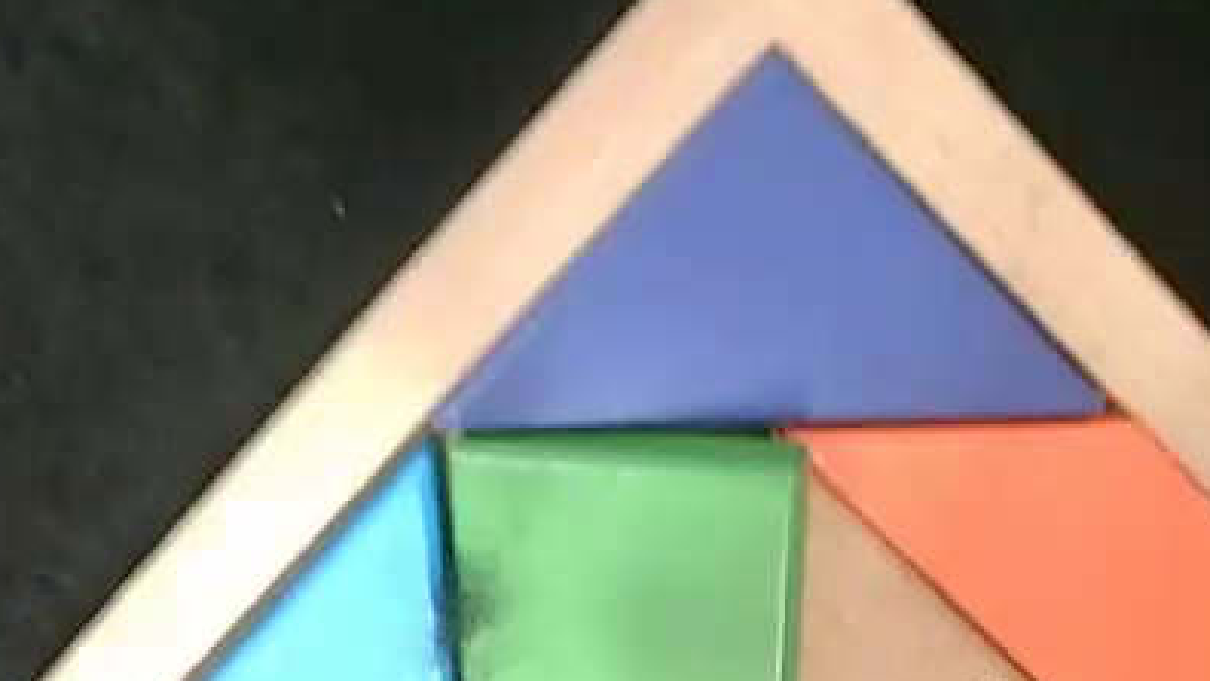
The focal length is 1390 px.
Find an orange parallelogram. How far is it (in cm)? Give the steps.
Position in the image: (1089, 563)
Endpoints: (1020, 665), (1179, 467)
Span in the image = sqrt((1179 - 1020)^2 + (665 - 467)^2) = 254 px
Physical span ≈ 2.5 cm
Depth = focal length * physical span / span in the image = 1390 * 2.5 / 254 = 13.7 cm
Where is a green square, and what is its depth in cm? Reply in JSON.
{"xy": [618, 600], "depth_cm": 13.9}
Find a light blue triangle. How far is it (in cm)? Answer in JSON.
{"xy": [325, 645], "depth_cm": 15.2}
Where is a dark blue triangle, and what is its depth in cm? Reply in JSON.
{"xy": [786, 279], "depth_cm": 13.2}
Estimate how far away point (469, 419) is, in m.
0.139
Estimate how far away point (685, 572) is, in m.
0.137
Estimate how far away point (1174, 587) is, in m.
0.141
